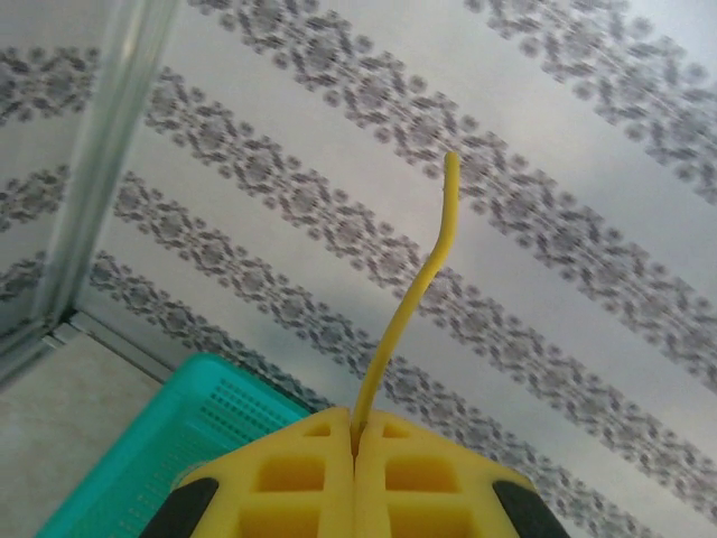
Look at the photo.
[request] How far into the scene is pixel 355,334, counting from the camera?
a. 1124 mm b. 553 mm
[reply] b
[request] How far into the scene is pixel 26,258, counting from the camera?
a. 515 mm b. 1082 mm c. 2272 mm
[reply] a
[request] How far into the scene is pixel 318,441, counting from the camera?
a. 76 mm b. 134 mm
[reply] a
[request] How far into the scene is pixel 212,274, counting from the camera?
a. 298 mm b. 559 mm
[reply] b
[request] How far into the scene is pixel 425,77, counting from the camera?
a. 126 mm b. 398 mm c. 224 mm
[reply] b
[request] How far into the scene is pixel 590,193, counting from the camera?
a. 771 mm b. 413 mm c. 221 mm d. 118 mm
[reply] b
